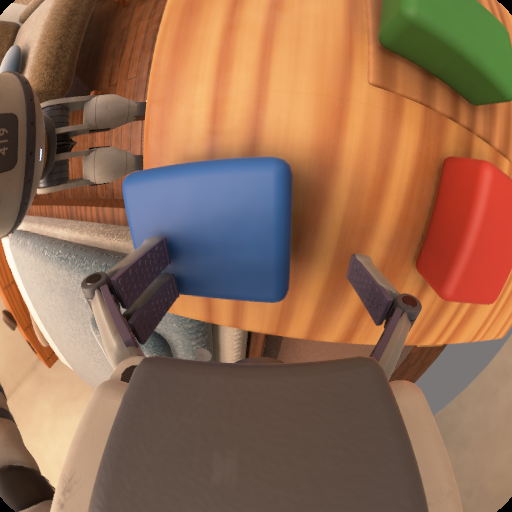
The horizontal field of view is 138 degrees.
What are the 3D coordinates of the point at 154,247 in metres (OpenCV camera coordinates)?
(-0.056, -0.005, 0.108)

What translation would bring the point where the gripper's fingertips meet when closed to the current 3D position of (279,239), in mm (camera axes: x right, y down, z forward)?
(11, -15, -21)

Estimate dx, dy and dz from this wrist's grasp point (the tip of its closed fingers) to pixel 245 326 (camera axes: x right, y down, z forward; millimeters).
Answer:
(-13, 71, 91)

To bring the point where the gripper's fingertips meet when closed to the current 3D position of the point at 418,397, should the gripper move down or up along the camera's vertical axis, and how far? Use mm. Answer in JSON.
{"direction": "down", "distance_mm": 25}

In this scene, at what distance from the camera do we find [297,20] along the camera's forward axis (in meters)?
0.089

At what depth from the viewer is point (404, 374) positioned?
4.547 feet

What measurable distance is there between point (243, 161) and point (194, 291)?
87 mm

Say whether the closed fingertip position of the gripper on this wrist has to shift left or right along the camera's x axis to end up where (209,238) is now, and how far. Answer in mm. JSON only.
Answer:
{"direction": "left", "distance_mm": 27}

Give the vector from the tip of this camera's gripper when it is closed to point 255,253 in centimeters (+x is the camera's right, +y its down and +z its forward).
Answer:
(-0.2, -0.8, -1.6)

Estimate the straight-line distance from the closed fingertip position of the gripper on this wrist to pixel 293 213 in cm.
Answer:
5.7

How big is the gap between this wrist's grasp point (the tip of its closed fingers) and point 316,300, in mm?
91

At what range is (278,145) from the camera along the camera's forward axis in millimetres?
142

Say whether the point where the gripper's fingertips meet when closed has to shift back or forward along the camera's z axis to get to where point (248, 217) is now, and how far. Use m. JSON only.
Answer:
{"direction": "back", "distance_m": 0.025}

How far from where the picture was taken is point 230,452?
0.013m

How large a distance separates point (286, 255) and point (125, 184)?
0.358 ft

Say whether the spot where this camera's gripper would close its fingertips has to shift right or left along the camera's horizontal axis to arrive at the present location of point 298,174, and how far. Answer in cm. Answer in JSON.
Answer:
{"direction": "right", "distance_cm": 3.1}

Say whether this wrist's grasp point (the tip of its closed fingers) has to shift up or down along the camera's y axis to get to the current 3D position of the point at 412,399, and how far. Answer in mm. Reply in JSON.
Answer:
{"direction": "down", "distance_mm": 25}

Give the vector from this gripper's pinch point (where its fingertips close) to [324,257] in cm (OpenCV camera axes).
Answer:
(5.7, -0.5, 4.2)

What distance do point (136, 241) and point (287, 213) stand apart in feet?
0.324

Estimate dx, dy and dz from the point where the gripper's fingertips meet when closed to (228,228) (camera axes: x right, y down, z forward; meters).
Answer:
(-0.016, -0.021, -0.020)
